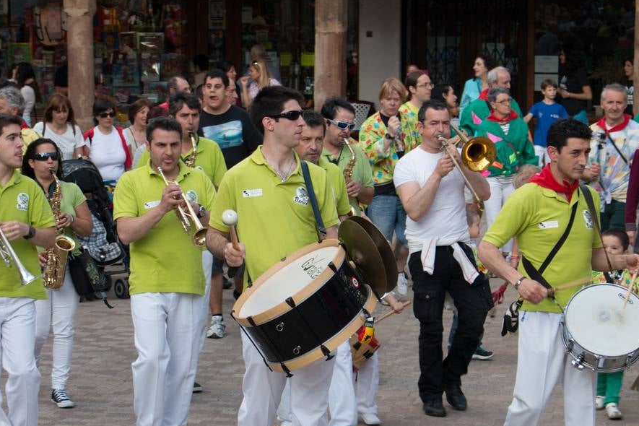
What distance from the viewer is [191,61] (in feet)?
76.4

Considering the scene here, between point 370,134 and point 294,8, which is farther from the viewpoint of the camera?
point 294,8

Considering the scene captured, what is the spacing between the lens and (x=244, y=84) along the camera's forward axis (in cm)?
1672

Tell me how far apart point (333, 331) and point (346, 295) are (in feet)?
0.60

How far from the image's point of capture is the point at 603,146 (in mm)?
12011

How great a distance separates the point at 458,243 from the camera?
8.58 meters

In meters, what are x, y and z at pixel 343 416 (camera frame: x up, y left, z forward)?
(-1.15, -0.13, 7.77)

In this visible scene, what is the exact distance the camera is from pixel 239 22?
23143 mm

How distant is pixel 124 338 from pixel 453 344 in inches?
140

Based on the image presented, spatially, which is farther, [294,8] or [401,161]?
[294,8]

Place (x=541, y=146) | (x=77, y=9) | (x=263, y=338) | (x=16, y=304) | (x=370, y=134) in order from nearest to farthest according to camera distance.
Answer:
(x=263, y=338)
(x=16, y=304)
(x=370, y=134)
(x=541, y=146)
(x=77, y=9)

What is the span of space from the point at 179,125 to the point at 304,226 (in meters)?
1.43

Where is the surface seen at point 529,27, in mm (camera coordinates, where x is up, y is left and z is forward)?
(2967, -3364, 22311)

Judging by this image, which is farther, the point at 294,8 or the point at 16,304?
the point at 294,8

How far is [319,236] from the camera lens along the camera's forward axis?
6748mm

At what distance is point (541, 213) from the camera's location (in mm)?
6787

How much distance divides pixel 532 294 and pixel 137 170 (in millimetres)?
2456

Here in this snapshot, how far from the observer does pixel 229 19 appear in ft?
75.8

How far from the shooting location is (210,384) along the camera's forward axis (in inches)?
378

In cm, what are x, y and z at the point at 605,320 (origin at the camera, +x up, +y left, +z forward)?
(-50, -134, 652)

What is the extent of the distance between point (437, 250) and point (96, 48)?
15665 millimetres

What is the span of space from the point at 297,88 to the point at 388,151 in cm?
1069

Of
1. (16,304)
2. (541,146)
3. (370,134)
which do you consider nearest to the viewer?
(16,304)
